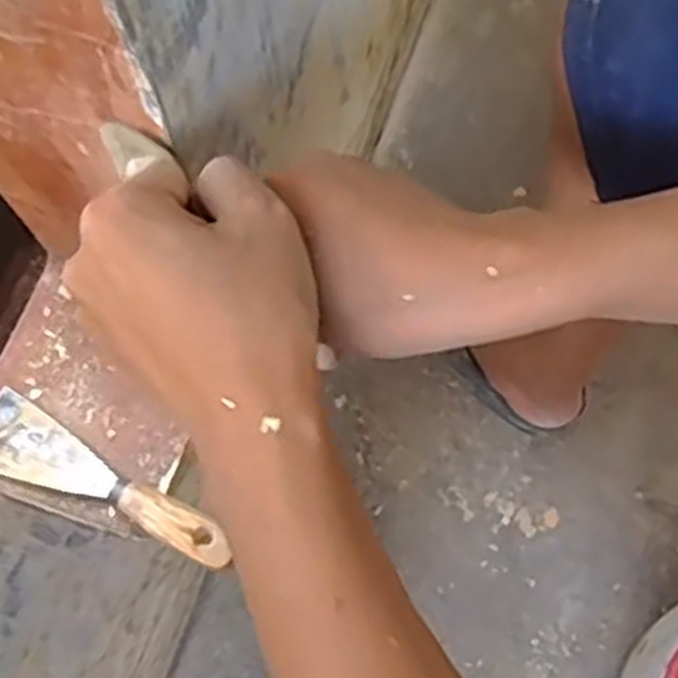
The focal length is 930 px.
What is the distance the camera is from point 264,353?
11.83 inches

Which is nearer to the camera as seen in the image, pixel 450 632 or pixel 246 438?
pixel 246 438

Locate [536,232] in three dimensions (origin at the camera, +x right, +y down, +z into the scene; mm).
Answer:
(73, -39, 339)

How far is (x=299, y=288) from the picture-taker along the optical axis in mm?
319

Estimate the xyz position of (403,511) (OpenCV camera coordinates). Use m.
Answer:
(0.061, 0.162, 0.869)

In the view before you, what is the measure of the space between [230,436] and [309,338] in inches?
1.61

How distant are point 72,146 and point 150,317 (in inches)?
5.54

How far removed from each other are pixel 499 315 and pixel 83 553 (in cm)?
22.5

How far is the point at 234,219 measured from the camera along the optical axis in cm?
33.0

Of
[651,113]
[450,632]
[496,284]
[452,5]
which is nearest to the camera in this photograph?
[496,284]

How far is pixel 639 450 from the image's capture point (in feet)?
2.937

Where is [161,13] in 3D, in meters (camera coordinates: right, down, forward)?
(-0.061, -0.112, 0.324)

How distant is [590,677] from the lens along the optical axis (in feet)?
2.717

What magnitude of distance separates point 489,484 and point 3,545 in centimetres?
61.3

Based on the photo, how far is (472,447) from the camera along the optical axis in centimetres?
89.4

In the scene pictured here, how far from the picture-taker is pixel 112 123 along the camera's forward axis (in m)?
0.380

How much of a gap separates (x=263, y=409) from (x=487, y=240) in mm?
109

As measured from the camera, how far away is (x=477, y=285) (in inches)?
13.27

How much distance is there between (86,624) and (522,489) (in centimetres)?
50.8

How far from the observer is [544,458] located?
2.920 ft

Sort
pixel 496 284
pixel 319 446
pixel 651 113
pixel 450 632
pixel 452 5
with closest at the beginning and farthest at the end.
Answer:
pixel 319 446 → pixel 496 284 → pixel 651 113 → pixel 450 632 → pixel 452 5

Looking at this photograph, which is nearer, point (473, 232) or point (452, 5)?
point (473, 232)

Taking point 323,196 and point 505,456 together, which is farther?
point 505,456
